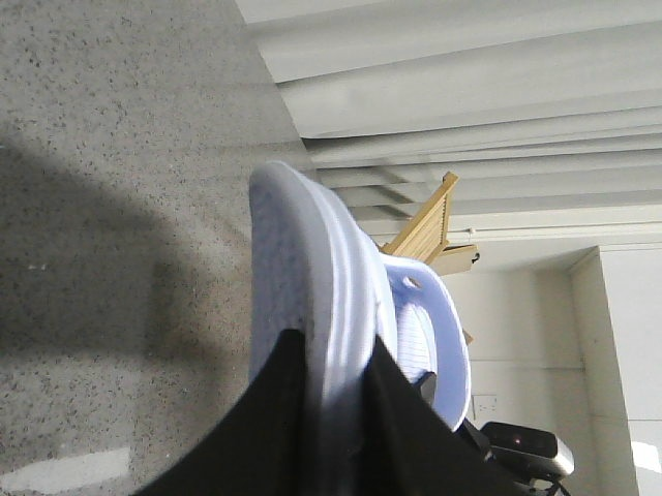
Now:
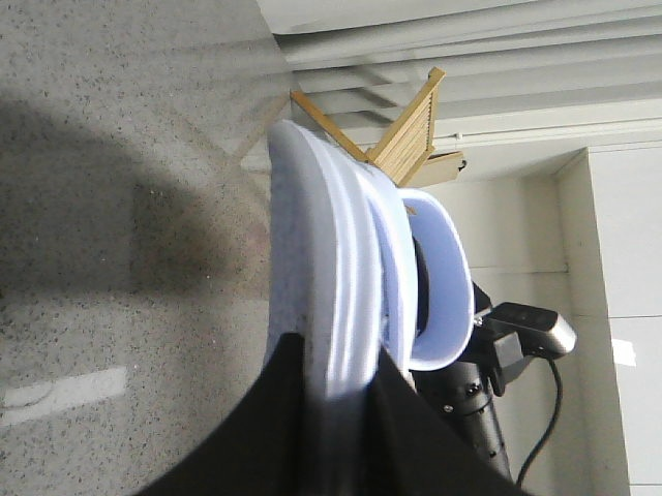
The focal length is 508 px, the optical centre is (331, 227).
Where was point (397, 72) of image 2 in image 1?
[414, 173]
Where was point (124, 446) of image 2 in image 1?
out of view
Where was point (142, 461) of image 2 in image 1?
out of view
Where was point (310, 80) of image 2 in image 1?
[333, 177]
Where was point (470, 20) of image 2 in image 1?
[481, 132]
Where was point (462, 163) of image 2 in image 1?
[476, 256]
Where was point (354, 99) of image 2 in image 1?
[373, 195]
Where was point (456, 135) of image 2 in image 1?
[470, 230]
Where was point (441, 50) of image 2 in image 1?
[454, 155]
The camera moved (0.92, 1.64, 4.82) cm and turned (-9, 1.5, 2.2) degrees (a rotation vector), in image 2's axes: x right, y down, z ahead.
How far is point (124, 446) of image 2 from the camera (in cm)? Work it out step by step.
In image 1: out of view, so can't triangulate
Depth by eye ≈ 34.1 cm
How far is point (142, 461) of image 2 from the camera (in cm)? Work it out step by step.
In image 1: out of view, so can't triangulate
Depth by eye ≈ 36.1 cm
